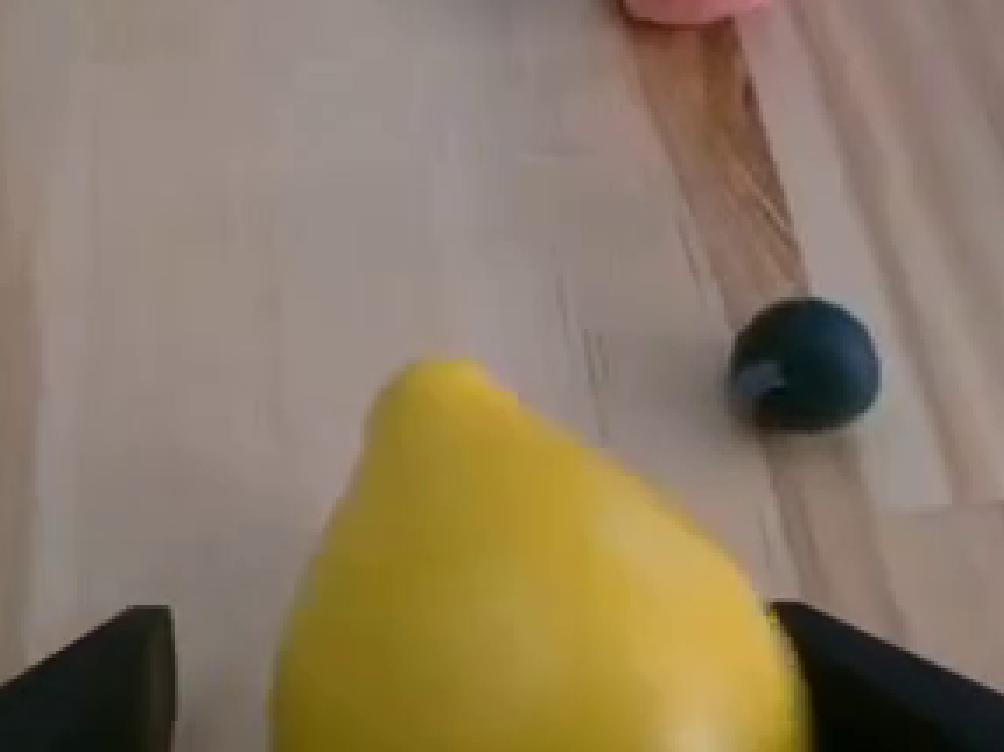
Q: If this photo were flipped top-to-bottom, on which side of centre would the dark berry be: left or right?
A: right
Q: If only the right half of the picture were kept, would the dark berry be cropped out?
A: no
